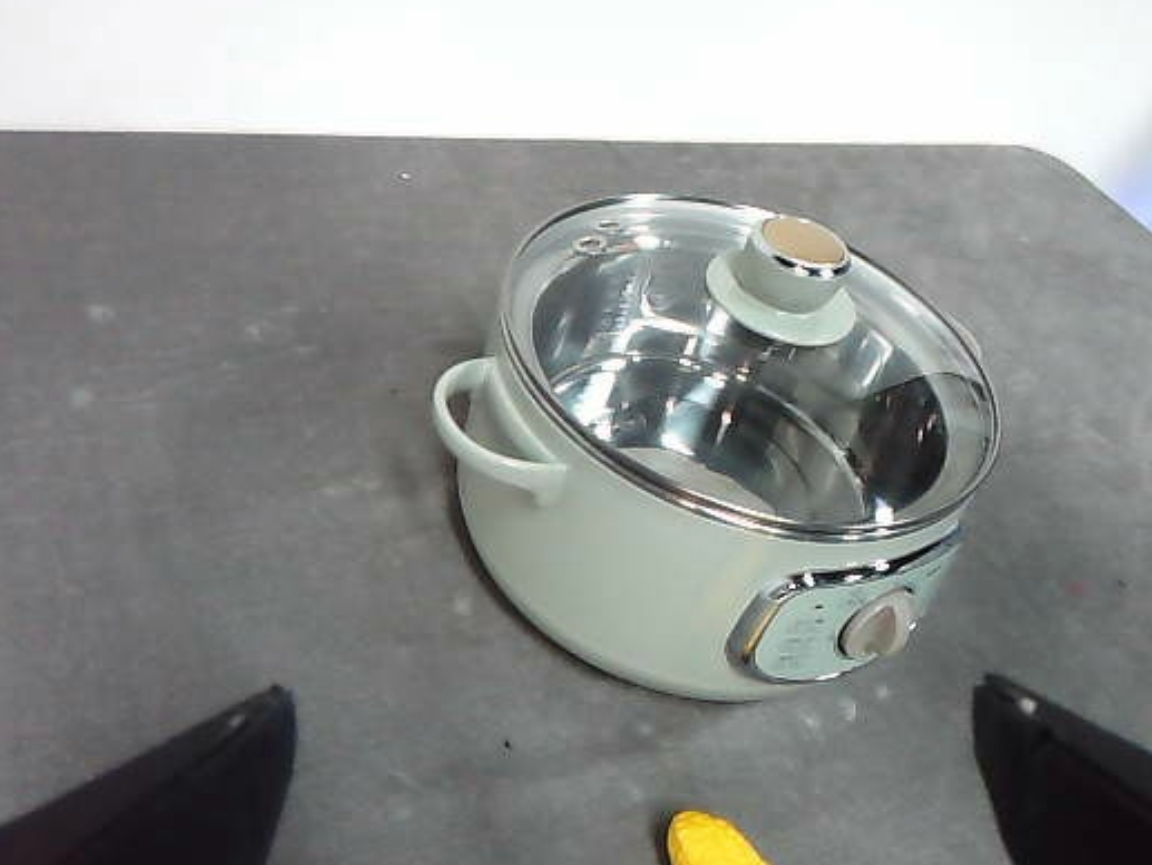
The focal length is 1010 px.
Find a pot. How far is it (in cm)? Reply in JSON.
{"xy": [725, 446], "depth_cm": 57.1}
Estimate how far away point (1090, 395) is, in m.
0.78
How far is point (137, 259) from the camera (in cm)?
60.6
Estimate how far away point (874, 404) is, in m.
0.53
